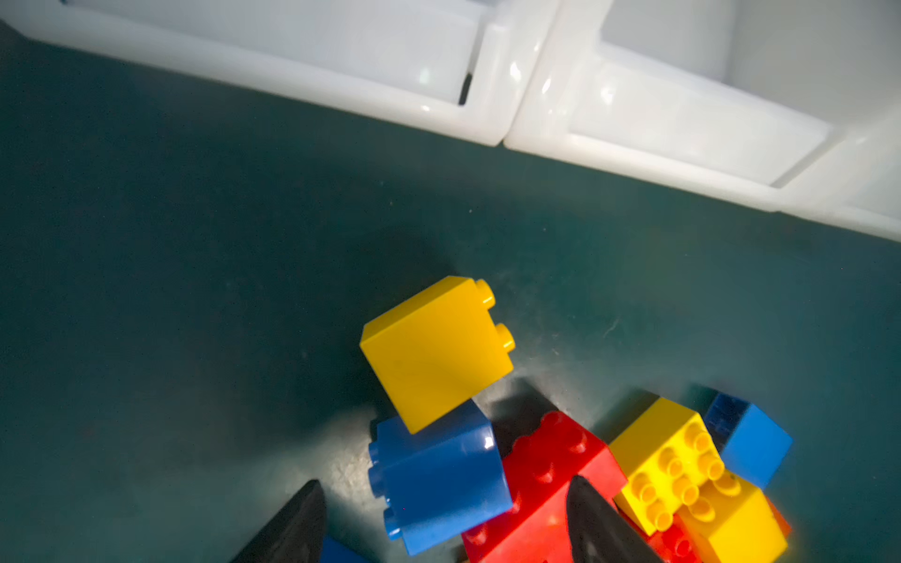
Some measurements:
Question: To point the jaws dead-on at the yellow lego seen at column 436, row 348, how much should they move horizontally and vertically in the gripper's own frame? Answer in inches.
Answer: Left by 0.1 in, up by 1.1 in.

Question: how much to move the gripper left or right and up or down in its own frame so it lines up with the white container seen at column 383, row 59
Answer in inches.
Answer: Left by 0.6 in, up by 4.0 in.

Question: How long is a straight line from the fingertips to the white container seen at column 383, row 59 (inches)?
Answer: Approx. 4.2 in.

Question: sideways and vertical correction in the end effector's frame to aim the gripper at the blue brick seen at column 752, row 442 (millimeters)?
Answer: Right by 154 mm, down by 46 mm.

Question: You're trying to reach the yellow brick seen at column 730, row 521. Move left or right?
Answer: Right.

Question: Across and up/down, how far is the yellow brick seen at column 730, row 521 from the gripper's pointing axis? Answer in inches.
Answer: Right by 4.9 in, down by 2.3 in.

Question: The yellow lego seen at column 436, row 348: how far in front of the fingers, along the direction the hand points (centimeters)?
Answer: Approx. 1.9 cm.

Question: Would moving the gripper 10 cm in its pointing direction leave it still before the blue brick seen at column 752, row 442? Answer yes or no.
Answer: No.

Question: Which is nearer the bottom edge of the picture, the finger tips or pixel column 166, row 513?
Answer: Pixel column 166, row 513.

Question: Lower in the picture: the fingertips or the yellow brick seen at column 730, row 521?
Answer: The yellow brick seen at column 730, row 521.

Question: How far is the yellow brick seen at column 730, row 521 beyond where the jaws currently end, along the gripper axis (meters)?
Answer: Approx. 0.018 m.

